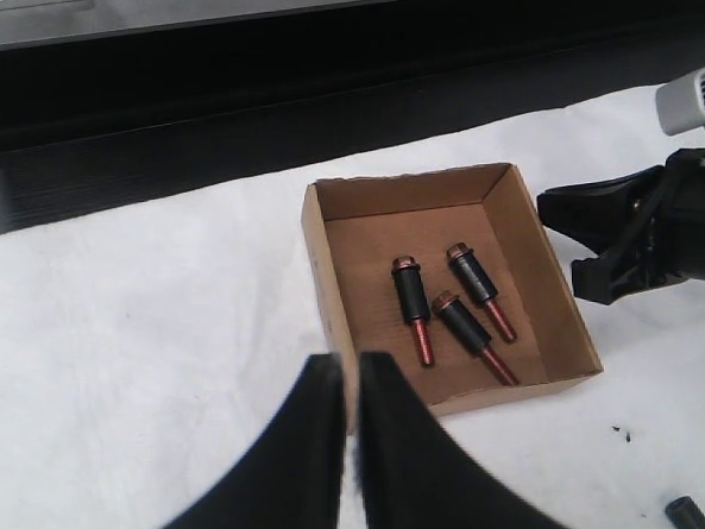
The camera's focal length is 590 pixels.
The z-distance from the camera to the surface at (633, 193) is 12.7 in.
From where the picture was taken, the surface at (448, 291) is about 15.8 in away.
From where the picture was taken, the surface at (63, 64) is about 16.7 in away.
